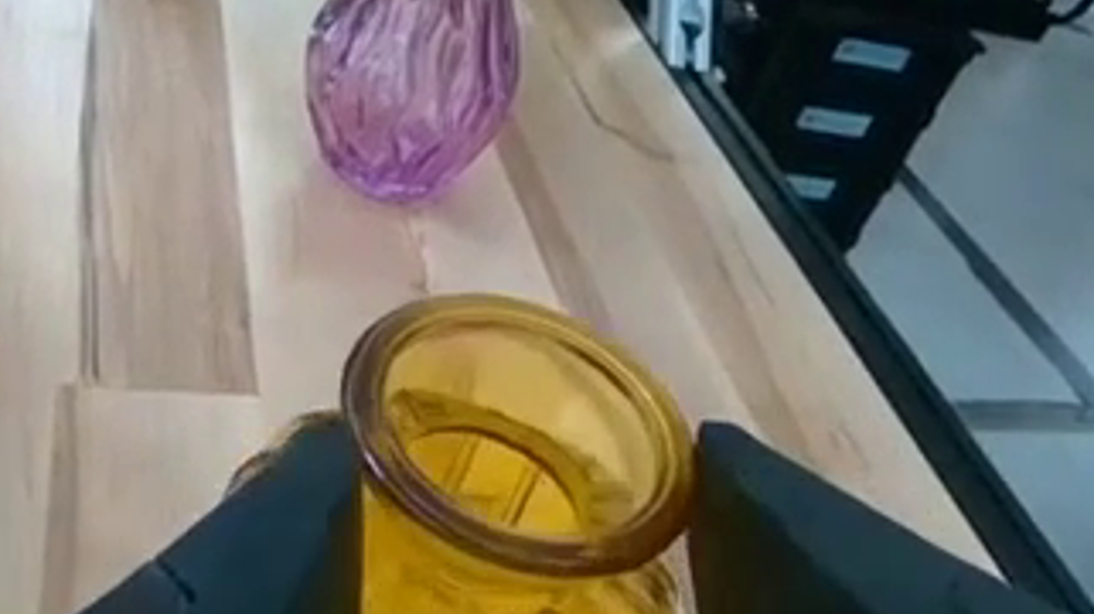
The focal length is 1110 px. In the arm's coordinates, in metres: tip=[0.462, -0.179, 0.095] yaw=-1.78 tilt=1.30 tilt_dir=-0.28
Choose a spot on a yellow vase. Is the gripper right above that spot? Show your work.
Yellow vase: pixel (502, 557)
Where the gripper would land: (525, 515)
Error right in the picture ≈ -0.005 m
Error up in the picture ≈ -0.013 m
Picture right, in the arm's axes = (cos(yaw), sin(yaw)) = (cos(-1.78), sin(-1.78)) = (-0.208, -0.978)
Picture up, in the arm's axes = (-sin(yaw), cos(yaw)) = (0.978, -0.208)
Move = error right * picture right + error up * picture up = -0.005 * (-0.208, -0.978) + (-0.013) * (0.978, -0.208) = (-0.012, 0.008) m
New position = tip + move = (0.462, -0.179) + (-0.012, 0.008) = (0.450, -0.171) m
Length of the move = sqrt((-0.012)^2 + 0.008^2) = 0.014 m
Lined up (within 0.02 m)? 0.014 < 0.02, so yes
